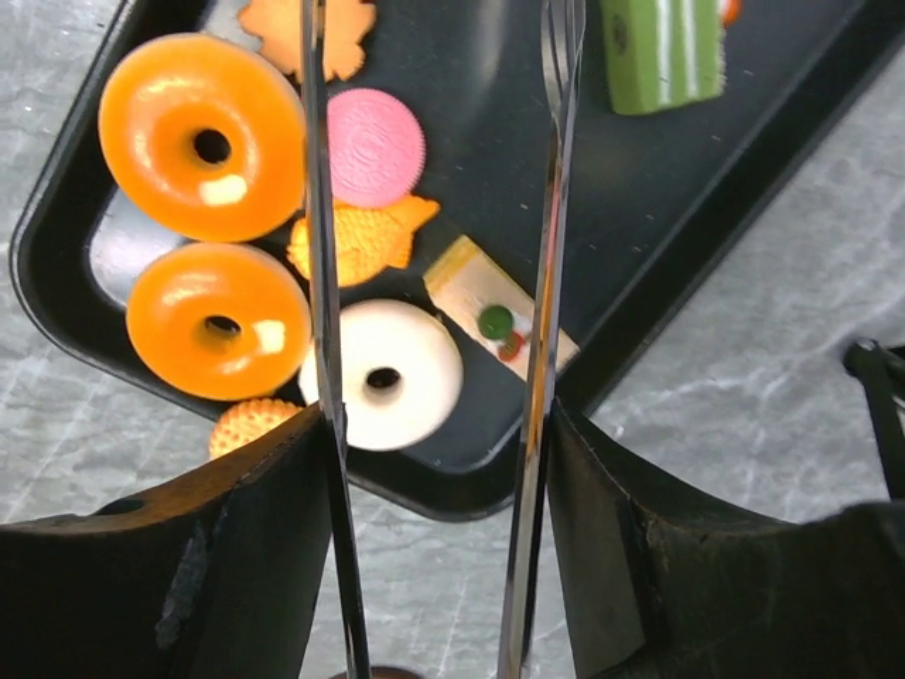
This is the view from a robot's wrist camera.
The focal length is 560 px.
The sideways direction that takes the gripper toward the orange pastry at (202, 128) is left.
Left/right direction to push the black tray at (670, 187) to the orange pastry: left.
